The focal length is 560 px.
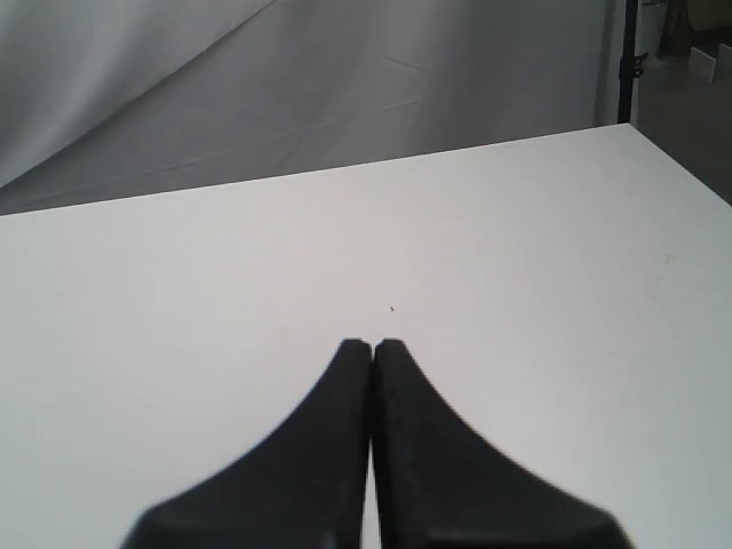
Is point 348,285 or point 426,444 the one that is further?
point 348,285

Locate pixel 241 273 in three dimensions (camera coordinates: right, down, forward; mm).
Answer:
(-112, 20, 516)

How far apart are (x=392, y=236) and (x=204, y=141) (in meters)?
0.766

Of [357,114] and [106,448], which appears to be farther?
[357,114]

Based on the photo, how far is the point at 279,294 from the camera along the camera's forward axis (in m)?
0.479

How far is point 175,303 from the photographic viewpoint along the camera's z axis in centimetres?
49.0

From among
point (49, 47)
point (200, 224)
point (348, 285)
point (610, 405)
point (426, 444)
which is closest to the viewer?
point (426, 444)

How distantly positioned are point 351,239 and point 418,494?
48.1 centimetres

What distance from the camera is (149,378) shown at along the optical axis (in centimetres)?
41.3

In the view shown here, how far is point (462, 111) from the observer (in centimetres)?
117.1

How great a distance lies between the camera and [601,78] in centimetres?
115.0

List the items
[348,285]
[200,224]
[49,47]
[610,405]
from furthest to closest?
[49,47] → [200,224] → [348,285] → [610,405]

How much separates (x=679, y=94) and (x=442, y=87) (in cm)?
236.2

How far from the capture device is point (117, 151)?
1170 millimetres

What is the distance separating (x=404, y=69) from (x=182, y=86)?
0.436m

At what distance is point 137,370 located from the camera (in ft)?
1.389

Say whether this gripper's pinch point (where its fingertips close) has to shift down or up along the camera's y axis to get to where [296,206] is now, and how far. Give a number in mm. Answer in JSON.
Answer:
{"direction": "up", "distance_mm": 84}

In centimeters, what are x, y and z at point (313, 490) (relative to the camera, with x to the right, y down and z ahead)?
(-0.6, 2.6, 6.2)

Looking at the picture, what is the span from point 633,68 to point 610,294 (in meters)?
0.781

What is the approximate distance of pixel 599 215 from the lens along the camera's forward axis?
512mm

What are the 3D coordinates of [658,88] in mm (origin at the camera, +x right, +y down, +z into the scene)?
(1572, -879, 3049)

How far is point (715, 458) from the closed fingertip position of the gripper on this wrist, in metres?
0.264

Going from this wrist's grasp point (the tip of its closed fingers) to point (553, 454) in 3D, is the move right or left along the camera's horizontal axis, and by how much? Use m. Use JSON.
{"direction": "right", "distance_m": 0.102}

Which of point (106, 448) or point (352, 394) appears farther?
point (106, 448)

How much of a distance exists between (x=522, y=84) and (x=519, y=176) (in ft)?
2.040

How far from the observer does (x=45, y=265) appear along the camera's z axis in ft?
1.906

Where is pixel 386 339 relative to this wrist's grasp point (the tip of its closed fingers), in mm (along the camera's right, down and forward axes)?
(14, 30, 292)
